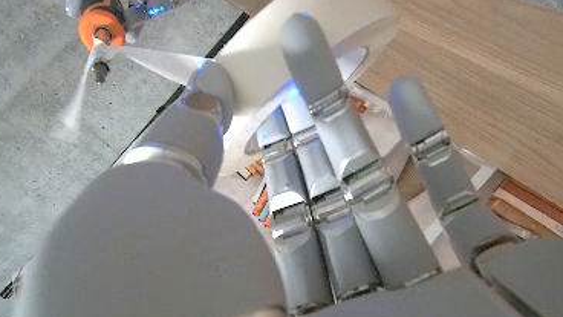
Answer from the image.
Prompt: If you measured from the camera, would the point at (192, 8) or the screwdriver at (98, 32) be closer? Return JSON.
Response: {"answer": "screwdriver at (98, 32)"}

Prompt: Depth estimate for the point at (61, 42), please. [centimeters] Return JSON.
Response: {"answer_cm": 85.5}

Prompt: How far into the scene is the point at (516, 141), counting from the camera? [centimeters] Return JSON.
Response: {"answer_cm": 45.1}

Prompt: Compute the depth of the point at (65, 130) in camera coordinates. [centimeters] Return JSON.
Response: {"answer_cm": 94.6}

Prompt: Give me the depth of the point at (494, 196). [centimeters] Return JSON.
Response: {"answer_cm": 49.3}

